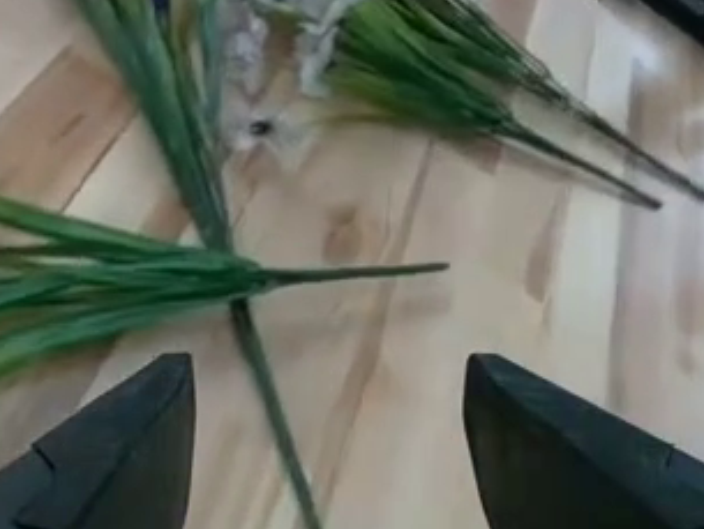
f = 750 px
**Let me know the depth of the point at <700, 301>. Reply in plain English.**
The range from the camera to the point at <700, 301> is 47.1 cm.

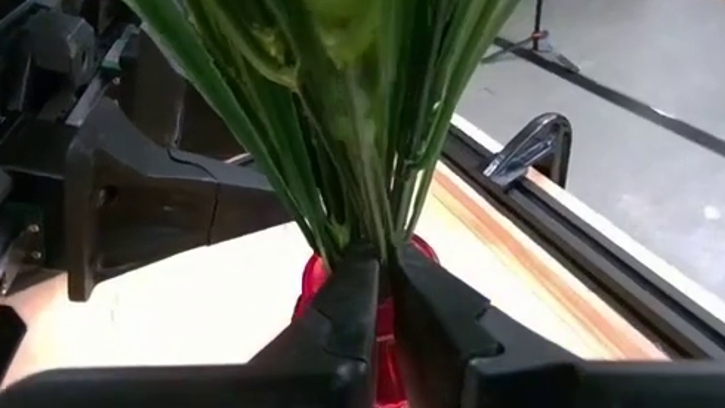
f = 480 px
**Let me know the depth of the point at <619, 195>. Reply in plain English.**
The range from the camera to the point at <619, 195> is 144.4 cm.

